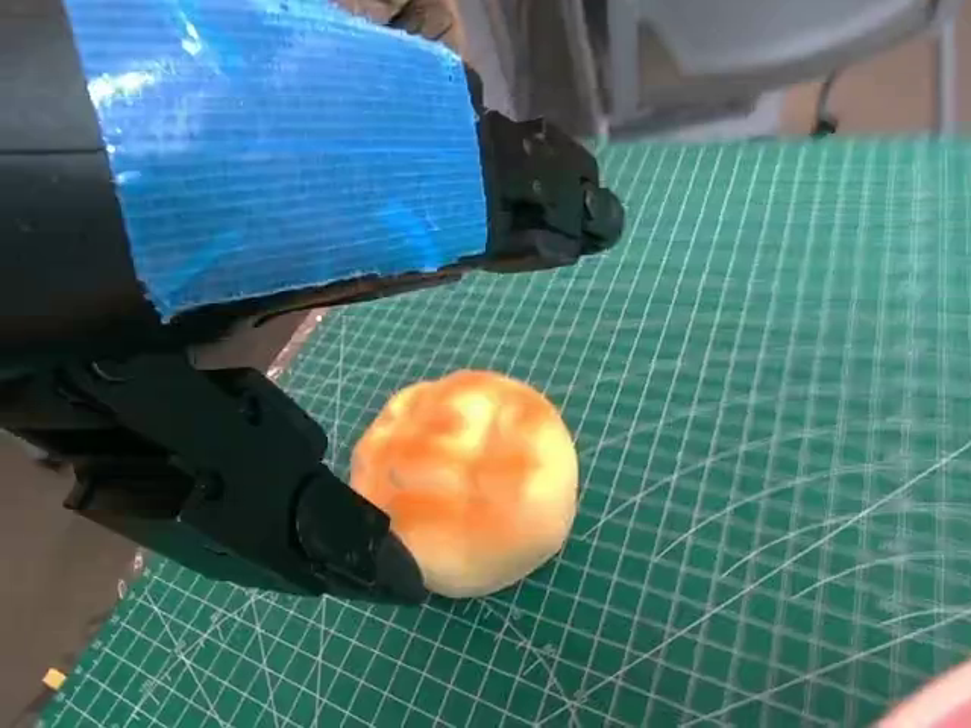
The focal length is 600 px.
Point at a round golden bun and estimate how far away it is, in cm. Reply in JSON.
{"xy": [471, 476], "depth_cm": 17.5}
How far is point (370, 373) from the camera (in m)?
0.277
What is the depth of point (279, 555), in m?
0.085
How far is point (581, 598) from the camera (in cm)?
19.0
